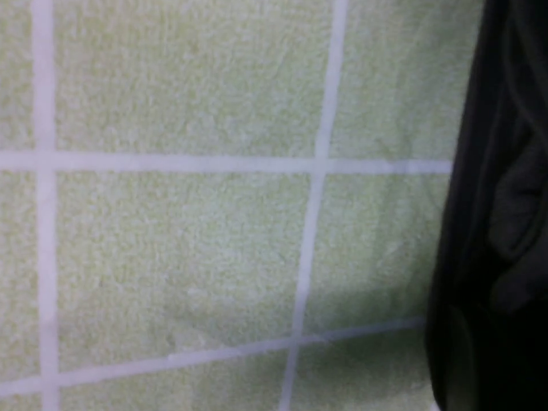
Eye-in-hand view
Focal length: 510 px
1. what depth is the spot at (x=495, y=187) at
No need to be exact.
Somewhere near 12 cm.
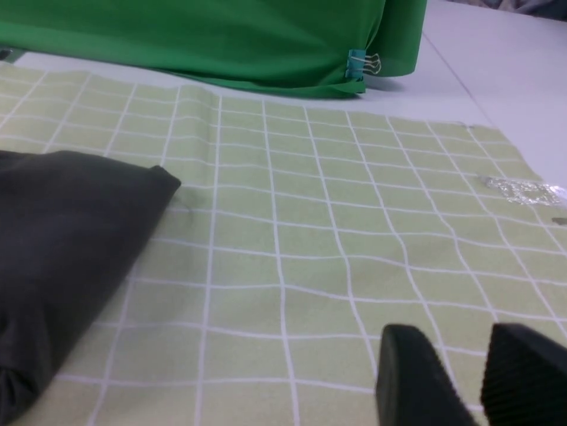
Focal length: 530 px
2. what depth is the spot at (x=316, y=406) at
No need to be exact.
Somewhere near 28 cm.
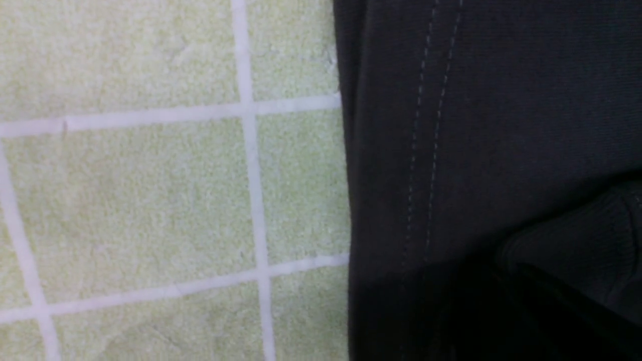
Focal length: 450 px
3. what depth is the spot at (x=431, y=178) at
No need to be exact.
Somewhere near 11 cm.
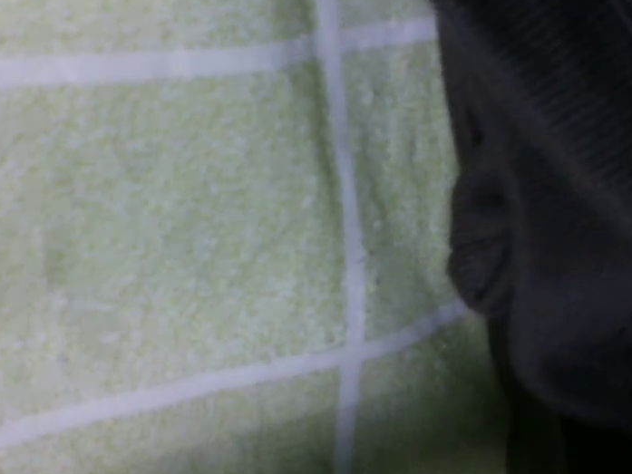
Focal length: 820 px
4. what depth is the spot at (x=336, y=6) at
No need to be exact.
Somewhere near 9 cm.
